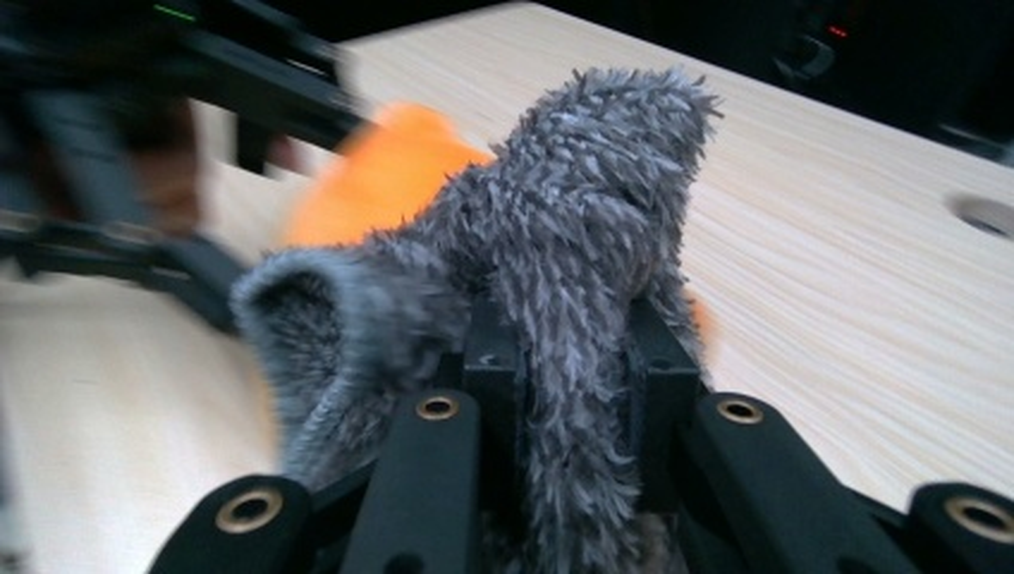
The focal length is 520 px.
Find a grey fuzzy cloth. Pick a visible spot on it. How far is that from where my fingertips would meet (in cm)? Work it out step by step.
Where the fingertips would meet: pixel (547, 317), depth ≈ 11.2 cm
Grey fuzzy cloth: pixel (546, 228), depth ≈ 8.1 cm
Ahead = object depth - fingertip depth = 8.1 - 11.2 = -3.1 cm
Right of the fingertips ≈ -0.3 cm
Down from the fingertips ≈ -1.6 cm
Distance = sqrt(ahead^2 + right^2 + down^2) = sqrt((-3.1)^2 + (-0.3)^2 + (-1.6)^2) = 3.5 cm
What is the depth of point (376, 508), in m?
0.05
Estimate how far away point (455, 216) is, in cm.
9.1
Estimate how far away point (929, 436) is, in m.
0.22
